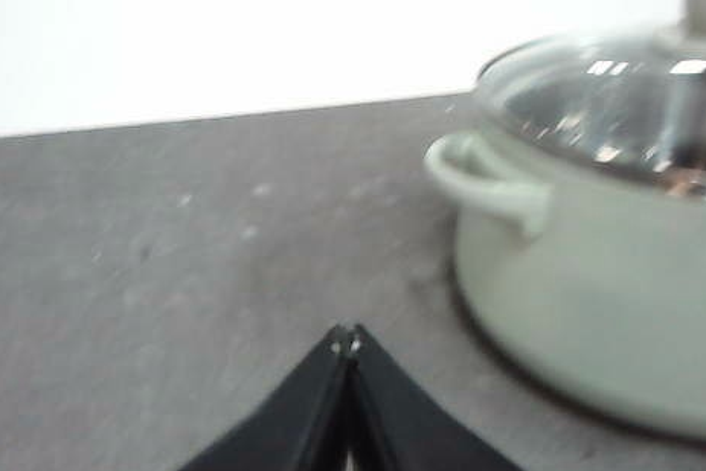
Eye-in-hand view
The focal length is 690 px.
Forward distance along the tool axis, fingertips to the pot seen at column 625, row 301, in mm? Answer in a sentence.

Counting only the direction the gripper points, the pot seen at column 625, row 301 is ahead of the jaw tips by 152 mm.

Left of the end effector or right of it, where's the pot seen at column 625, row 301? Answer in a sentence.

To center on the pot seen at column 625, row 301, the arm must translate right.

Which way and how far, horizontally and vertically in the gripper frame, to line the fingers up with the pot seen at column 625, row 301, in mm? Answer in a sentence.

To line the gripper up with the pot seen at column 625, row 301 in its own frame, it should move 120 mm right and 71 mm down.

